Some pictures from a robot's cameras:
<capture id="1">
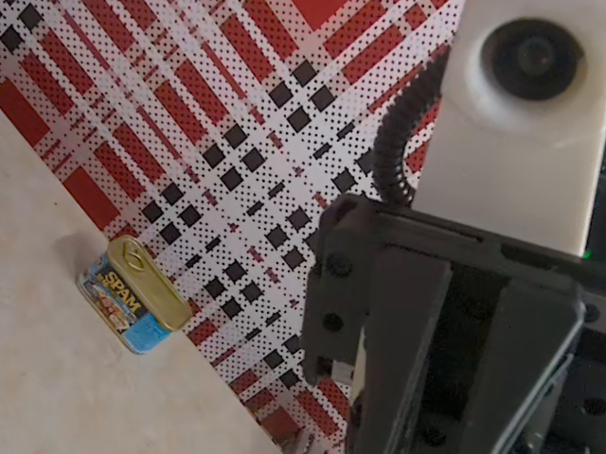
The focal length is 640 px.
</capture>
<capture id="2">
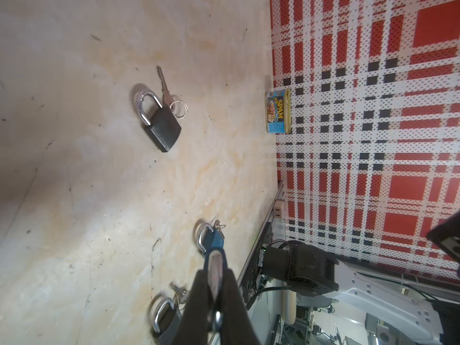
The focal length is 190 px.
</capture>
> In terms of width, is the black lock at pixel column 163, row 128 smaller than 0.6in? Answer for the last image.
No.
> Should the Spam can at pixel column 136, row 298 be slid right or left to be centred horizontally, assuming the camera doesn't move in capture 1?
right
